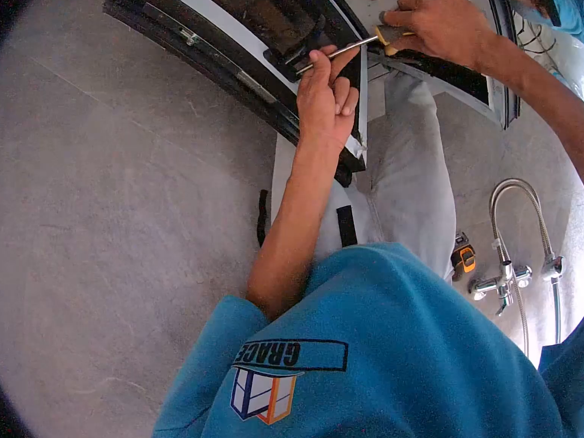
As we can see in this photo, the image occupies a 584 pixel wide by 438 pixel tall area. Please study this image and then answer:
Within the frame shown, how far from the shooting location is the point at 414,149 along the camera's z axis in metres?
0.383

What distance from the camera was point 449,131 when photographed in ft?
2.105

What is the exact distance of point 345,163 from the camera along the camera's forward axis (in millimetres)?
390

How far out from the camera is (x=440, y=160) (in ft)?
1.223

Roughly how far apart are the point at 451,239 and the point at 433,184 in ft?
0.344

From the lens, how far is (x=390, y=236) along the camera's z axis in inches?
13.91

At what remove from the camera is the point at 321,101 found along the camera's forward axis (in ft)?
0.757

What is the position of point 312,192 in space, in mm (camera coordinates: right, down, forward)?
(24, -31, 267)

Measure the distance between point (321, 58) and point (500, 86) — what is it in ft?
0.958

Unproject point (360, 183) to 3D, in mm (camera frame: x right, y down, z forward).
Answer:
(142, -74, 461)

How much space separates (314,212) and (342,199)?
13.5cm

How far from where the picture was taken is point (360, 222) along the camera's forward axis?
1.226ft

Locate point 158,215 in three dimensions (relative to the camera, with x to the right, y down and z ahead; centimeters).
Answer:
(-19.5, -0.5, 29.7)

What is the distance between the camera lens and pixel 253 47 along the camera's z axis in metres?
0.219

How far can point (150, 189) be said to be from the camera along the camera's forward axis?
0.965ft
